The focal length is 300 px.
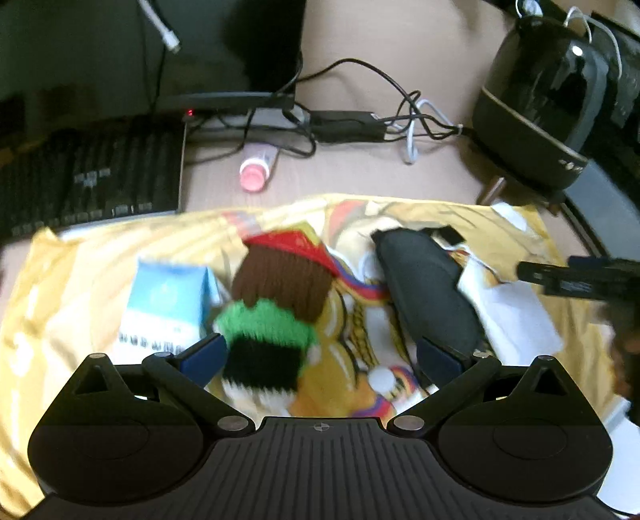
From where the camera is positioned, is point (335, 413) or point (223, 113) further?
point (223, 113)

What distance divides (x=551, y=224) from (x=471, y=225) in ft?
0.703

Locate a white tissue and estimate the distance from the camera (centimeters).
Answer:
[516,312], 25.0 centimeters

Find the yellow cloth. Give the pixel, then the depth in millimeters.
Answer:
(80, 280), 210 millimeters

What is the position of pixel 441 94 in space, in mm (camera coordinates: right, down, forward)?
(214, -299, 438)

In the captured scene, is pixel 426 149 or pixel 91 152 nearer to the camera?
pixel 91 152

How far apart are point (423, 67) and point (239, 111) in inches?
12.02

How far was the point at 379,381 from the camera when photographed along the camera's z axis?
0.207 metres

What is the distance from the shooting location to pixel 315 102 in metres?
0.433

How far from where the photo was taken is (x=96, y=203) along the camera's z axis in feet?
0.789

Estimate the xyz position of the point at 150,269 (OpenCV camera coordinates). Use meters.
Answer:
(-0.119, 0.004, 0.188)

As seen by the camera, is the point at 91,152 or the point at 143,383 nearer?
the point at 143,383

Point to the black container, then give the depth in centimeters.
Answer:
[428,292], 23.7 centimeters

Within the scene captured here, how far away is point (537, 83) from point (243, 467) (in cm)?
44.7

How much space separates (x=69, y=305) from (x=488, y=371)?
296 millimetres

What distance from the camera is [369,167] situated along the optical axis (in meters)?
0.385

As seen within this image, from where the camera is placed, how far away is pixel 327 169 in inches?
14.37

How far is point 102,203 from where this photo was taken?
0.243 m

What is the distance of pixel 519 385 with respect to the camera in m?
0.066

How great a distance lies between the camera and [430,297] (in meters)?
0.234
